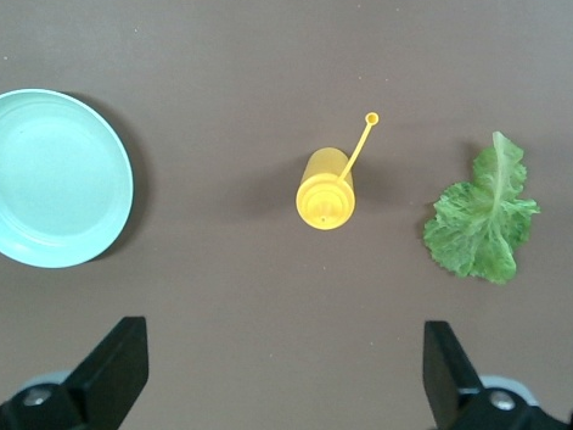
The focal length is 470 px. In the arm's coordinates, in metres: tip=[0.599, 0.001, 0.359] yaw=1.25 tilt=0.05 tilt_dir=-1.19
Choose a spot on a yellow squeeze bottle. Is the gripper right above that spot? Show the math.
Yellow squeeze bottle: at (324, 196)
Going straight down, the gripper lands at: (314, 195)
Error right in the image ~ 0.009 m
Error up in the image ~ 0.000 m
Image right, in the arm's axes = (cos(yaw), sin(yaw)) = (cos(1.25), sin(1.25)) = (0.315, 0.949)
Image up, in the arm's axes = (-sin(yaw), cos(yaw)) = (-0.949, 0.315)
Move = error right * image right + error up * image up = 0.009 * (0.315, 0.949) + 0.000 * (-0.949, 0.315) = (0.003, 0.009) m
Target = tip + move = (0.599, 0.001) + (0.003, 0.009) = (0.602, 0.010) m
Length of the move = sqrt(0.003**2 + 0.009**2) = 0.009 m
Lined up (within 0.02 m)? 0.009 < 0.02, so yes
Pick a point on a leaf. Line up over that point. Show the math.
Leaf: at (481, 223)
Going straight down, the gripper lands at: (314, 195)
Error right in the image ~ 0.174 m
Error up in the image ~ -0.062 m
Image right, in the arm's axes = (cos(yaw), sin(yaw)) = (cos(1.25), sin(1.25)) = (0.315, 0.949)
Image up, in the arm's axes = (-sin(yaw), cos(yaw)) = (-0.949, 0.315)
Move = error right * image right + error up * image up = 0.174 * (0.315, 0.949) + (-0.062) * (-0.949, 0.315) = (0.114, 0.146) m
Target = tip + move = (0.599, 0.001) + (0.114, 0.146) = (0.713, 0.147) m
Length of the move = sqrt(0.114**2 + 0.146**2) = 0.185 m
Lined up already (within 0.02 m)? 0.185 >= 0.02, so no
